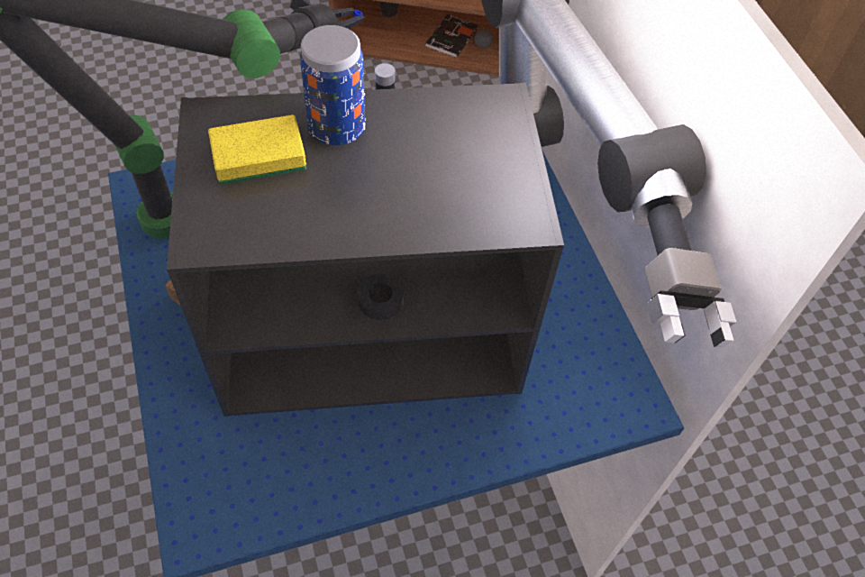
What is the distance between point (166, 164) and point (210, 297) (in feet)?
1.590

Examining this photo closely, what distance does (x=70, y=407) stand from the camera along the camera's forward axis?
2.208 meters

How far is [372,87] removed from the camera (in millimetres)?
2911

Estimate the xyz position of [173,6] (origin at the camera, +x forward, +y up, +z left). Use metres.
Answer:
(3.101, 1.034, 0.951)

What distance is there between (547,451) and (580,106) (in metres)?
0.499

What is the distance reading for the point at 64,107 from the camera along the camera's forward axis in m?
2.799

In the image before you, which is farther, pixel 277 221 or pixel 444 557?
pixel 444 557

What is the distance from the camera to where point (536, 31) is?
1.191 m

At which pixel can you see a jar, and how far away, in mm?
(333, 84), 962 mm

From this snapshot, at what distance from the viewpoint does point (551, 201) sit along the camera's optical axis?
3.333ft

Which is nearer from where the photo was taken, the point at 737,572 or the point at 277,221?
the point at 277,221

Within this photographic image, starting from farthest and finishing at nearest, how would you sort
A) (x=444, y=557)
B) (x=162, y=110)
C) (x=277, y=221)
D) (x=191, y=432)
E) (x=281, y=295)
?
1. (x=162, y=110)
2. (x=444, y=557)
3. (x=191, y=432)
4. (x=281, y=295)
5. (x=277, y=221)

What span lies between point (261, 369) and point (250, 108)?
415 millimetres

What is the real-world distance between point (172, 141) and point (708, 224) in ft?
6.717

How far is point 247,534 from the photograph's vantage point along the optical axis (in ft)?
3.820

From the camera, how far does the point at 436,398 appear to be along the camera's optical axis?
1286mm

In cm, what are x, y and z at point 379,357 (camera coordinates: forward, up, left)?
(131.6, -10.7, 8.2)

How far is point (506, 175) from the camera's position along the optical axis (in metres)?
1.037
